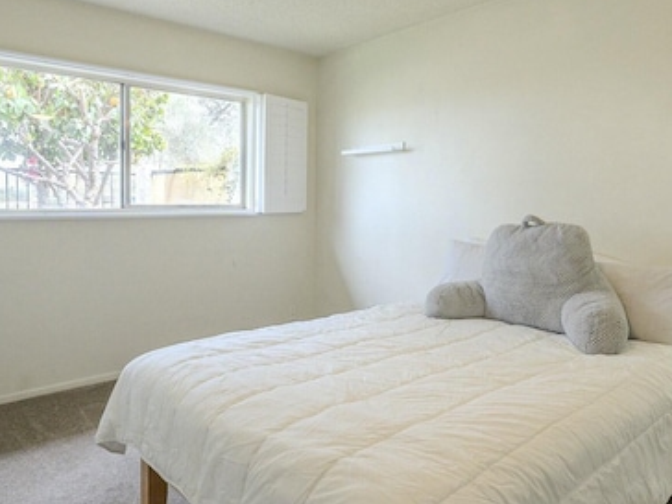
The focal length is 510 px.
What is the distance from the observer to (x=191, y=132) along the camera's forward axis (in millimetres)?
3804

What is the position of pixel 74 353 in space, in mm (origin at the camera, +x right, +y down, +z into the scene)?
(-1604, 612, 3382)

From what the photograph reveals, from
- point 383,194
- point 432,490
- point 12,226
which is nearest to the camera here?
point 432,490

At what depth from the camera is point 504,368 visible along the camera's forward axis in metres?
1.76

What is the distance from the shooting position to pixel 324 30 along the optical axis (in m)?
3.54

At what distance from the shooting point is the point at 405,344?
203 centimetres

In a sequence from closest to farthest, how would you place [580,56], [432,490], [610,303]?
[432,490] < [610,303] < [580,56]

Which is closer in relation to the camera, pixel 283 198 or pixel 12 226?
pixel 12 226

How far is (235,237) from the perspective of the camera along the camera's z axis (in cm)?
397

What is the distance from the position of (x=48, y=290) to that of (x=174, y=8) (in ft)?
6.26

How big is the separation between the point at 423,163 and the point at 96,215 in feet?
7.06

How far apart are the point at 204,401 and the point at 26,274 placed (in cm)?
219

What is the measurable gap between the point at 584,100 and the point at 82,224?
3.08 meters

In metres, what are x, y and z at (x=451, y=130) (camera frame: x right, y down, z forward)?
(0.77, -0.81, 3.24)

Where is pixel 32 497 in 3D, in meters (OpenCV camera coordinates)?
(-1.20, 0.97, 2.25)

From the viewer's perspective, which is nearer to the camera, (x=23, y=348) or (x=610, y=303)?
(x=610, y=303)

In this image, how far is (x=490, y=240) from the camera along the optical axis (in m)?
2.50

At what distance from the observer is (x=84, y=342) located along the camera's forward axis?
11.2 ft

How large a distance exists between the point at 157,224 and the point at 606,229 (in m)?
2.84

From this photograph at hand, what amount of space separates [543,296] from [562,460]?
1.04 metres

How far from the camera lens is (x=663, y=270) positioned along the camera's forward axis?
2.10 metres

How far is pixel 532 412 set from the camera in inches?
54.6

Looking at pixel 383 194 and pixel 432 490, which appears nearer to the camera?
pixel 432 490
